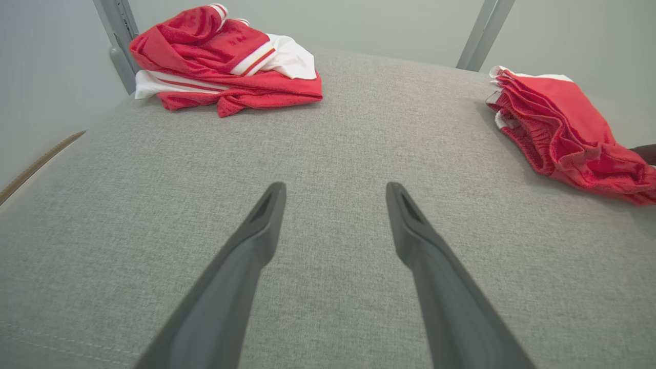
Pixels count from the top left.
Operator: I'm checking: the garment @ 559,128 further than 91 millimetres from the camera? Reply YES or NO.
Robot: YES
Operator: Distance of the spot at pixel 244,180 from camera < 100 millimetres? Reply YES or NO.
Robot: NO
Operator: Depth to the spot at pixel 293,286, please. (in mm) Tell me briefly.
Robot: I'd say 170 millimetres.
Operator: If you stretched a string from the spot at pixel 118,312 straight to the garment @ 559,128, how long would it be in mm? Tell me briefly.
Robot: Close to 381 millimetres.
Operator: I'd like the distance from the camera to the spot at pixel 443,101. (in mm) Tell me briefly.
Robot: I'd say 328 millimetres.
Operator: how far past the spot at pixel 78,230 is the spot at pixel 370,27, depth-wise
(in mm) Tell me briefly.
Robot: Something like 499 millimetres.
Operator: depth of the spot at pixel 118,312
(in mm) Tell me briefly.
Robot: About 154 millimetres from the camera.
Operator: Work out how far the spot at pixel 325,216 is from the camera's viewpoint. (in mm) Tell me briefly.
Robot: Roughly 200 millimetres.
